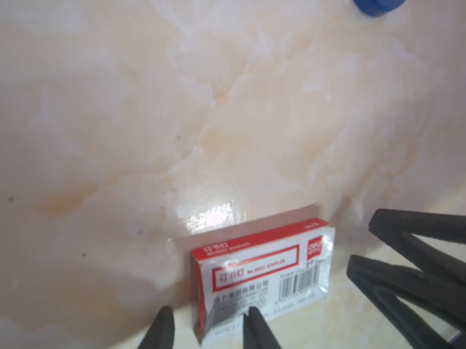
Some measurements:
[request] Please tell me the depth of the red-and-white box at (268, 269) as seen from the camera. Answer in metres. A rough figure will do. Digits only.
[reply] 0.10
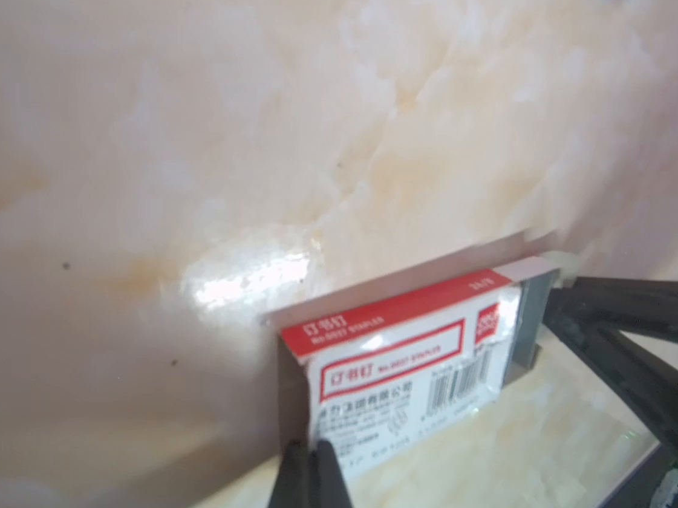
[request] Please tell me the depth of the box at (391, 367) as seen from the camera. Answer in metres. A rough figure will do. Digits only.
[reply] 0.10
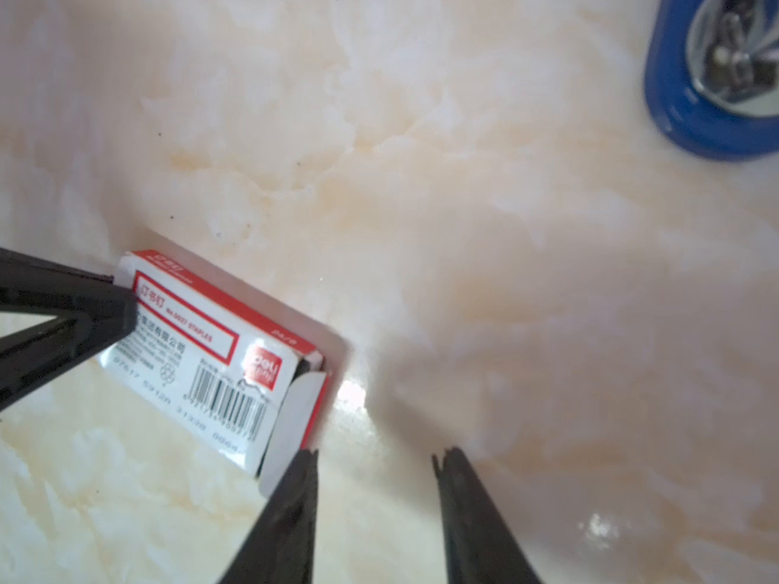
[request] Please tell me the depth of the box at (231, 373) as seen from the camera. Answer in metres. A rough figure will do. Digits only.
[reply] 0.12
